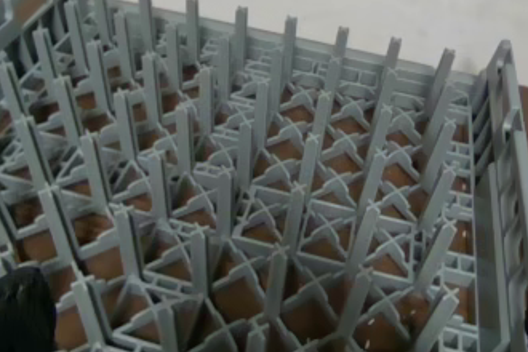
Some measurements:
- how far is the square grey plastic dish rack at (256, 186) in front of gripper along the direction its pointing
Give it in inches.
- 12 inches
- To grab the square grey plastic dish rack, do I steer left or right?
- left
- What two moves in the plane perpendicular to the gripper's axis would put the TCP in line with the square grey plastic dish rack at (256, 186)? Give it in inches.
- 1 inch left, then 7 inches down
